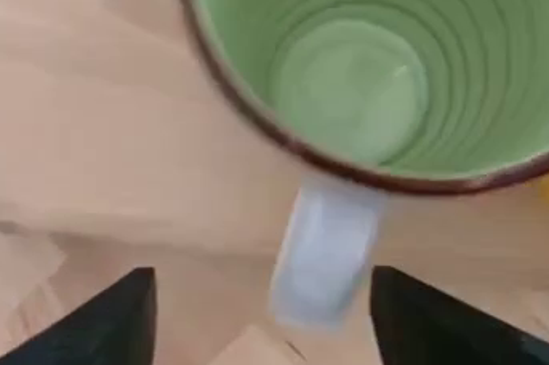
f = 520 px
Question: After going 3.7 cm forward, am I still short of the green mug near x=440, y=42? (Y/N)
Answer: Y

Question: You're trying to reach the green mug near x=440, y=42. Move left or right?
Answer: Right

